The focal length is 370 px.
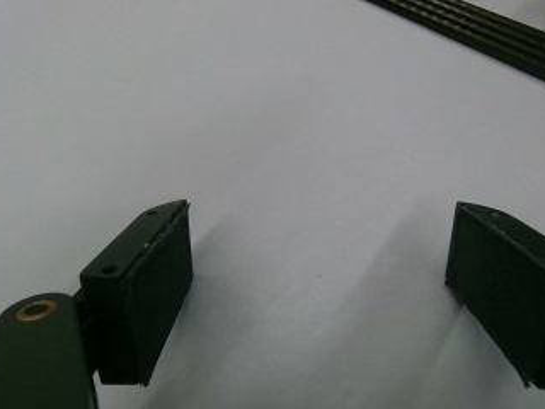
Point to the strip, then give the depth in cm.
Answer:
(523,51), 13.6 cm

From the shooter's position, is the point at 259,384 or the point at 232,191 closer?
the point at 259,384

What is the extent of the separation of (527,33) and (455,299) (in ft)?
0.38

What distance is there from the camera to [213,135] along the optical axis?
0.416ft

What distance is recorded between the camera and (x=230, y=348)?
9.4 centimetres

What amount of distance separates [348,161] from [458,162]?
0.04 metres

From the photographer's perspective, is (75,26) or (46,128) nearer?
(46,128)

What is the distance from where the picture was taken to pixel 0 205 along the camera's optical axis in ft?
0.38

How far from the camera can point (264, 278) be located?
0.334ft

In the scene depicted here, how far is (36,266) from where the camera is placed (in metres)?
0.11

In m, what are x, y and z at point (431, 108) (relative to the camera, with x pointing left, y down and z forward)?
(-0.057, -0.034, 0.129)

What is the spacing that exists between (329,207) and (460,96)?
0.07 meters

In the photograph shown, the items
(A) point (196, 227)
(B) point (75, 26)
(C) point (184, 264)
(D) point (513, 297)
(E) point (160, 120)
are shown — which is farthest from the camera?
(B) point (75, 26)

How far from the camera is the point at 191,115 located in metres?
0.13

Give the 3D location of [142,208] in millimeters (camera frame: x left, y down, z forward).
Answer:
(40, 1, 114)

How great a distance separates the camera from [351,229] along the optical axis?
10.8 cm

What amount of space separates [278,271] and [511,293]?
5.6 cm

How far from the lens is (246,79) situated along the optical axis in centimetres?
13.9
